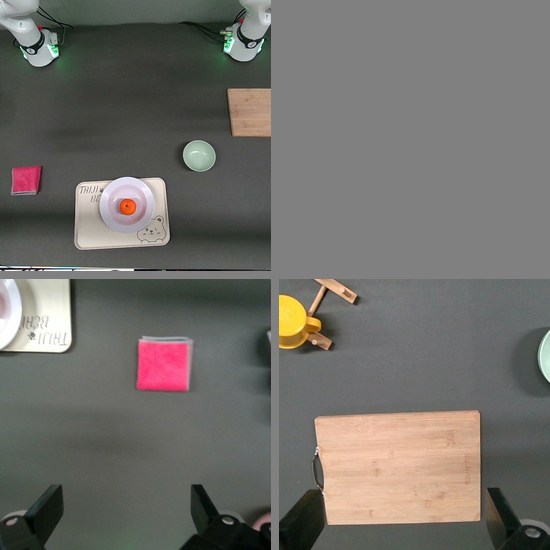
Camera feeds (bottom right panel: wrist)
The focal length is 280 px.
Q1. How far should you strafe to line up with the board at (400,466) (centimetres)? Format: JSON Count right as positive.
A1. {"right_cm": -3.7}

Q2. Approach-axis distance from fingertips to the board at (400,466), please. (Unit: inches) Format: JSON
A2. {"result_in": 15.8}

